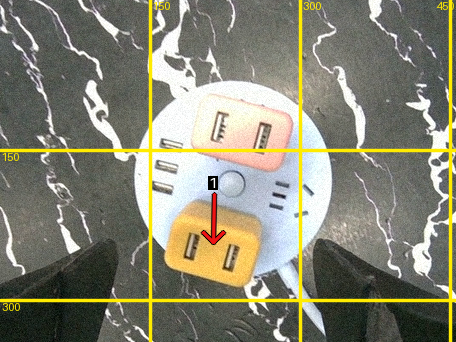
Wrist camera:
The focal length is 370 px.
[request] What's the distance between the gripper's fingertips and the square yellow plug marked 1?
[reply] Approx. 1.5 centimetres
